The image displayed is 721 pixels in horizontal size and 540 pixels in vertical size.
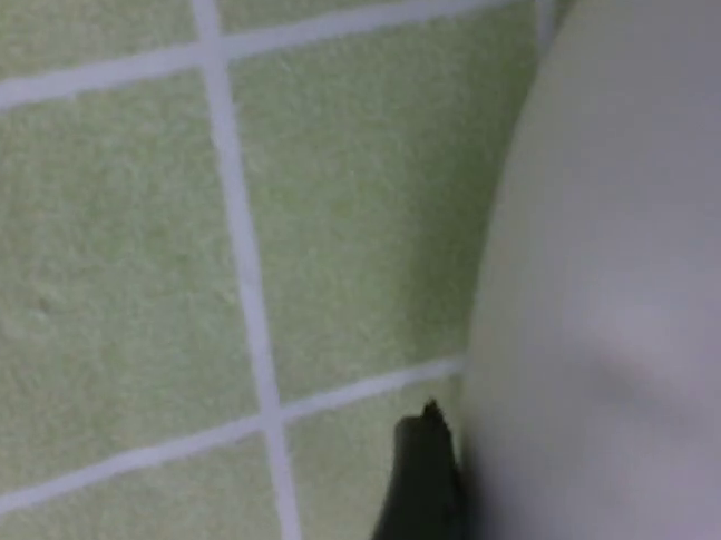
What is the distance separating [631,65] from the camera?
3.66 inches

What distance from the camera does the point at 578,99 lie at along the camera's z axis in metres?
0.096

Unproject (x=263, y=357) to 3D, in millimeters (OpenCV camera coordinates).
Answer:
(-12, 11, 126)

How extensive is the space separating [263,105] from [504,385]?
4.1cm

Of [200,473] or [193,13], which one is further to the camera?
[200,473]

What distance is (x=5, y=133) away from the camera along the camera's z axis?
10.4 centimetres

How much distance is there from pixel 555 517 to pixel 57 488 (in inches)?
2.38

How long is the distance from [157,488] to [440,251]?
47 millimetres

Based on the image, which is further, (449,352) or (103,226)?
(449,352)

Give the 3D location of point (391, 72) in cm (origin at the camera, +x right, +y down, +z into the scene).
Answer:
(0.4, -2.3, 11.8)

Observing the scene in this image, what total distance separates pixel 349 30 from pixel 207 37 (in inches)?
0.65

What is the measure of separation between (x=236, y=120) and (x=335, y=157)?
13 millimetres

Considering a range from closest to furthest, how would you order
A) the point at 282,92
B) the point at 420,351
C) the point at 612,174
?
the point at 612,174 → the point at 282,92 → the point at 420,351

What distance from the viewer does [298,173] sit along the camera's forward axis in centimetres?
11.8

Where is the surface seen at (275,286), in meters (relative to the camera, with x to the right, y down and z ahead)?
(-0.010, 0.002, 0.123)

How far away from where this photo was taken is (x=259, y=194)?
0.385 ft

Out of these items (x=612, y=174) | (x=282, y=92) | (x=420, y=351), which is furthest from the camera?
(x=420, y=351)

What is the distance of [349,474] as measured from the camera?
5.45 inches

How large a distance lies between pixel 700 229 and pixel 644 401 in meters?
0.016

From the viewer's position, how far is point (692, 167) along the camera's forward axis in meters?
0.090

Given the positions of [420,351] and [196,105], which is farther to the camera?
[420,351]

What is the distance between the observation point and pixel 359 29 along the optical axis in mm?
115

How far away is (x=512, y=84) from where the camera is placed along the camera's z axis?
0.410ft
